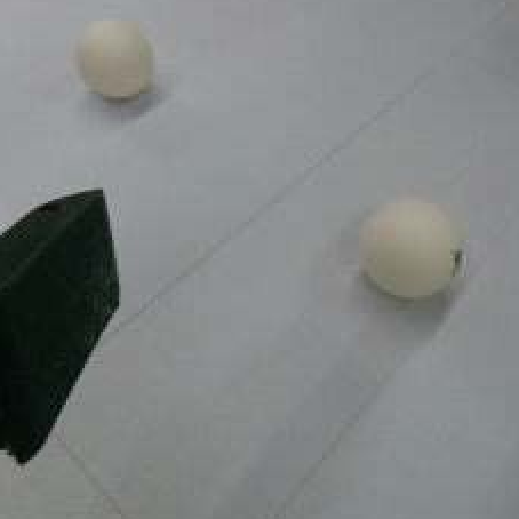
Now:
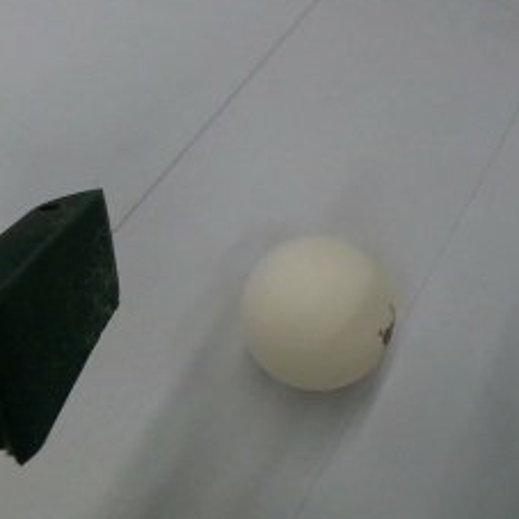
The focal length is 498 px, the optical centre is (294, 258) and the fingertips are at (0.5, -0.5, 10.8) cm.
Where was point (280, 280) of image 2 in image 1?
[391, 214]
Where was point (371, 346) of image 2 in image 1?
[446, 261]
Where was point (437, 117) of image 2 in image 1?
[496, 161]
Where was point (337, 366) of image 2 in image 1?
[419, 278]
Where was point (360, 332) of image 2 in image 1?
[440, 247]
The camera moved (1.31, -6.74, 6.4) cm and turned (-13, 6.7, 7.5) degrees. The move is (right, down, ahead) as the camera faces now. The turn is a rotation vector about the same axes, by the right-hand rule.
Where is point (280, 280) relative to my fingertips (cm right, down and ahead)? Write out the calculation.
Same point in image 1: (391, 214)
Lens distortion: small
Corrected for the turn = (391, 214) rotated by (13, -6.7, -7.5) degrees = (321, 88)
Parallax in y = 88 - 280 = -192 px
Pixels from centre = 88 - 258 = -170 px
Depth = (focal length * move down - pixels from centre * move ahead) / parallax = (498 * (-6.74) - (-170) * 6.4) / (-192) = (-3356.52 - (-1088)) / (-192) = -2268.52 / (-192) = 11.8 cm
Right of the camera = (x - centre x) * depth / focal length = (280 - 294) * 11.8 / 498 = -0.3 cm
Down from the camera = (y - centre y) * depth / focal length = (280 - 258) * 11.8 / 498 = 0.5 cm
Offset = (right, down, depth) - fingertips = (-0.3, 0.5, 11.8) - (0.5, -0.5, 10.8) = (-0.8, 1.0, 1.0) cm
Between the fingers? maybe
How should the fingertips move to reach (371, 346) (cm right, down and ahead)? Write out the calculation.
Same point in image 1: (446, 261)
Lens distortion: small
Corrected for the turn = (446, 261) rotated by (13, -6.7, -7.5) degrees = (379, 132)
Parallax in y = 132 - 346 = -214 px
Pixels from centre = 132 - 258 = -126 px
Depth = (focal length * move down - pixels from centre * move ahead) / parallax = (498 * (-6.74) - (-126) * 6.4) / (-214) = (-3356.52 - (-806.4)) / (-214) = -2550.12 / (-214) = 11.9 cm
Right of the camera = (x - centre x) * depth / focal length = (371 - 294) * 11.9 / 498 = 1.8 cm
Down from the camera = (y - centre y) * depth / focal length = (346 - 258) * 11.9 / 498 = 2.1 cm
Offset = (right, down, depth) - fingertips = (1.8, 2.1, 11.9) - (0.5, -0.5, 10.8) = (1.3, 2.6, 1.1) cm
Between the fingers? no
